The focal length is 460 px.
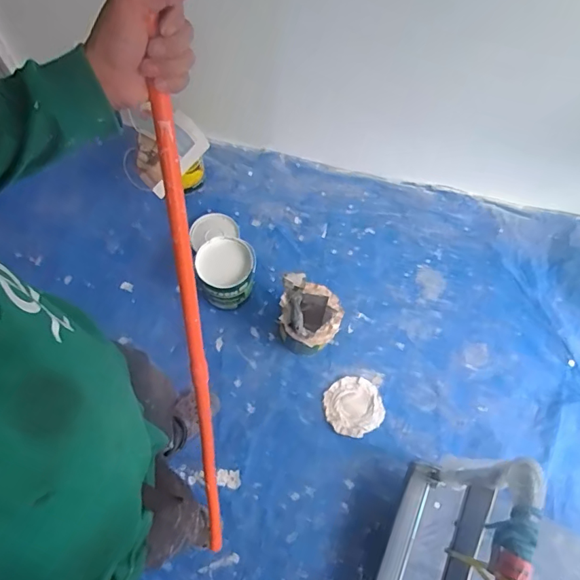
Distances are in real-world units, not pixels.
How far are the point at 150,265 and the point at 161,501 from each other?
99.8 cm

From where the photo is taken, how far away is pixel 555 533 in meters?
1.157

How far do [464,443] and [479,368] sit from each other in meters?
0.239

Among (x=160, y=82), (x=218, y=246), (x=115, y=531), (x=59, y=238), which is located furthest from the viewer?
(x=59, y=238)

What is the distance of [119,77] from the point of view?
1.342ft

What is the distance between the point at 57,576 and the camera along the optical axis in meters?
0.379

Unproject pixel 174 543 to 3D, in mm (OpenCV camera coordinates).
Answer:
(-167, 366, 667)

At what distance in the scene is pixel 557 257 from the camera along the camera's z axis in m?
1.636

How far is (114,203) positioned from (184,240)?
3.898 ft

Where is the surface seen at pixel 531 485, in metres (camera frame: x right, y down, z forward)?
(0.319, 0.258, 0.611)

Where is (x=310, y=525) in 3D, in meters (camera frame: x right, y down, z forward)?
(0.058, 0.663, 1.302)

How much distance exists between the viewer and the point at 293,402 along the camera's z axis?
1.437 m

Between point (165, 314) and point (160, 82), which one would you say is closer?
point (160, 82)

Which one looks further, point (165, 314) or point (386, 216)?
point (386, 216)

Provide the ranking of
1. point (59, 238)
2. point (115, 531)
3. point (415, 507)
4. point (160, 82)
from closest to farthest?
1. point (160, 82)
2. point (115, 531)
3. point (415, 507)
4. point (59, 238)

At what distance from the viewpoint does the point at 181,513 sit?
0.686 metres

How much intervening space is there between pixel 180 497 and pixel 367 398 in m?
0.830

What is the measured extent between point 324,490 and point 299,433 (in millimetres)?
174

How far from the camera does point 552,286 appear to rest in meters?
1.623

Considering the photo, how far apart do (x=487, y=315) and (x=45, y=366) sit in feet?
4.836

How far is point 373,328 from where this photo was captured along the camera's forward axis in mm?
1527

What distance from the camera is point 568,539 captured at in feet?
3.786

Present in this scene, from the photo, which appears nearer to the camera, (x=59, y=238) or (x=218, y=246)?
(x=218, y=246)
